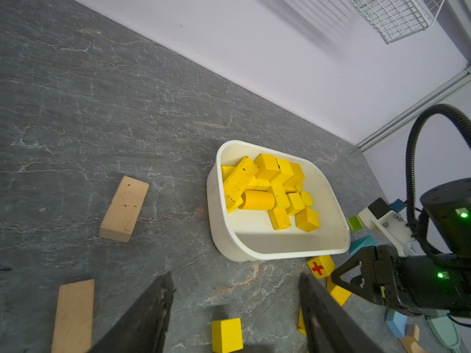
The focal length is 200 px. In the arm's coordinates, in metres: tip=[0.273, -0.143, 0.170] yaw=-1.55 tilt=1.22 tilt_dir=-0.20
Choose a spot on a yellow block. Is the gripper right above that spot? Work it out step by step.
Yellow block: pixel (308, 217)
Going straight down, the gripper lands at: (150, 317)
Gap right in the image: about 0.227 m
Gap up in the image: about 0.145 m
Image right, in the arm's axes = (cos(yaw), sin(yaw)) = (cos(-1.55), sin(-1.55)) = (0.021, -1.000)
Image up, in the arm's axes = (-sin(yaw), cos(yaw)) = (1.000, 0.021)
Move = gap right * image right + gap up * image up = 0.227 * (0.021, -1.000) + 0.145 * (1.000, 0.021) = (0.150, -0.224) m
New position = tip + move = (0.273, -0.143) + (0.150, -0.224) = (0.423, -0.367) m
Length of the move = sqrt(0.150^2 + (-0.224)^2) = 0.270 m
Lined up (within 0.02 m)? 0.270 >= 0.02, so no
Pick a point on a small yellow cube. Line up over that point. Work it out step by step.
Small yellow cube: pixel (296, 202)
Going straight down, the gripper lands at: (150, 317)
Gap right in the image: about 0.204 m
Gap up in the image: about 0.166 m
Image right, in the arm's axes = (cos(yaw), sin(yaw)) = (cos(-1.55), sin(-1.55)) = (0.021, -1.000)
Image up, in the arm's axes = (-sin(yaw), cos(yaw)) = (1.000, 0.021)
Move = gap right * image right + gap up * image up = 0.204 * (0.021, -1.000) + 0.166 * (1.000, 0.021) = (0.170, -0.201) m
New position = tip + move = (0.273, -0.143) + (0.170, -0.201) = (0.443, -0.344) m
Length of the move = sqrt(0.170^2 + (-0.201)^2) = 0.263 m
Lined up to begin with (within 0.02 m)? 0.263 >= 0.02, so no
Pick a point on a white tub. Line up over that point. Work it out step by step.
White tub: pixel (259, 244)
Going straight down, the gripper lands at: (150, 317)
Gap right in the image: about 0.138 m
Gap up in the image: about 0.093 m
Image right, in the arm's axes = (cos(yaw), sin(yaw)) = (cos(-1.55), sin(-1.55)) = (0.021, -1.000)
Image up, in the arm's axes = (-sin(yaw), cos(yaw)) = (1.000, 0.021)
Move = gap right * image right + gap up * image up = 0.138 * (0.021, -1.000) + 0.093 * (1.000, 0.021) = (0.096, -0.136) m
New position = tip + move = (0.273, -0.143) + (0.096, -0.136) = (0.369, -0.279) m
Length of the move = sqrt(0.096^2 + (-0.136)^2) = 0.166 m
Lined up to begin with (within 0.02 m)? 0.166 >= 0.02, so no
